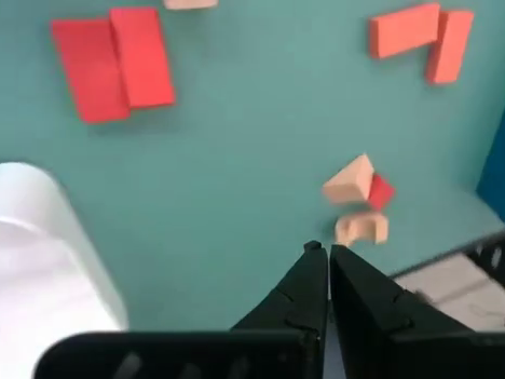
Operator: If a robot misplaced the orange bar at (447, 54) onto the red bar at (84, 42)'s location, which direction in the image fixes it, right or left? Answer in JSON.
Robot: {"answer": "right"}
Operator: In which direction, left or right, would the red bar at (84, 42) travel across the frame if it were taken away from the middle? Answer in JSON.
Robot: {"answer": "left"}
